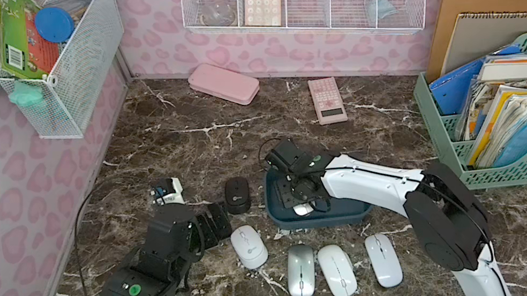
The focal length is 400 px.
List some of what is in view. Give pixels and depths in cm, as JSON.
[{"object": "black mouse", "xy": [237, 189], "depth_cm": 95.7}, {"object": "white round mouse", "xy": [247, 243], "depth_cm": 87.1}, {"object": "white slim mouse", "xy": [339, 272], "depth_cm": 83.0}, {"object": "white mouse in box", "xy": [383, 258], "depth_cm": 85.2}, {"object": "blue folder", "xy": [448, 93], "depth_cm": 102.1}, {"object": "white mesh side basket", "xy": [62, 106], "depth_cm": 74.6}]
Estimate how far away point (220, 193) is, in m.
0.980
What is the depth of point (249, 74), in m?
1.260
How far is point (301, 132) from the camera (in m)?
1.096
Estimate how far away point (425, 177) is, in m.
0.578
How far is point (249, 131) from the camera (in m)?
1.101
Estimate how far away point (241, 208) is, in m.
0.937
